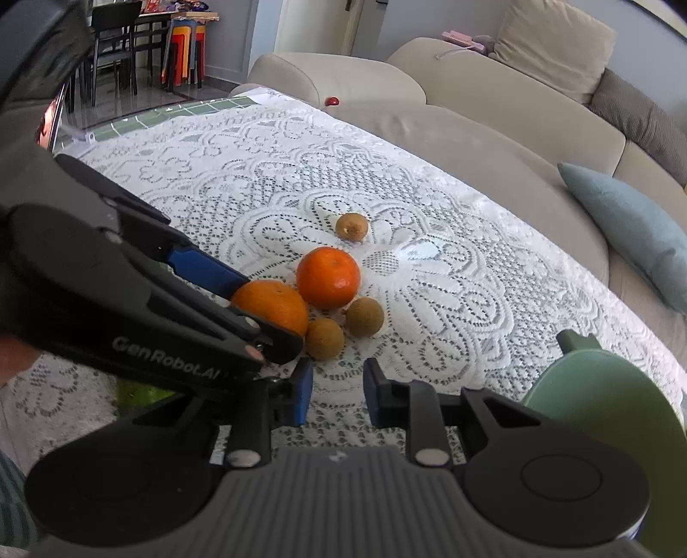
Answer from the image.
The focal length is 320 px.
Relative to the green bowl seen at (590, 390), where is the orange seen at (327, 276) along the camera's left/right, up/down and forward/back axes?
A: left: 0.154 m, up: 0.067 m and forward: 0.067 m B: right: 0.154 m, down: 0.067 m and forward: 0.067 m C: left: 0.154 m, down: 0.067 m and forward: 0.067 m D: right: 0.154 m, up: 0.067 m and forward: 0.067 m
A
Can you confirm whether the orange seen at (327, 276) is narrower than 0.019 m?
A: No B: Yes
A
